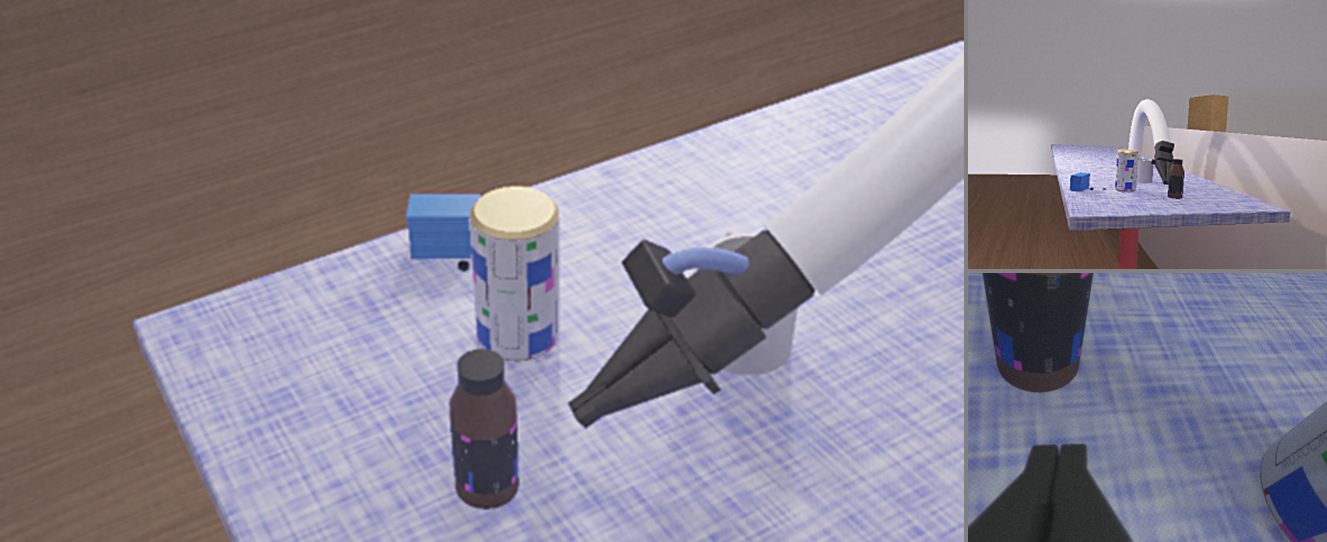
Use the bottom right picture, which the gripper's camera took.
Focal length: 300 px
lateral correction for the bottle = left 0.8 cm
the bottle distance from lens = 11.4 cm
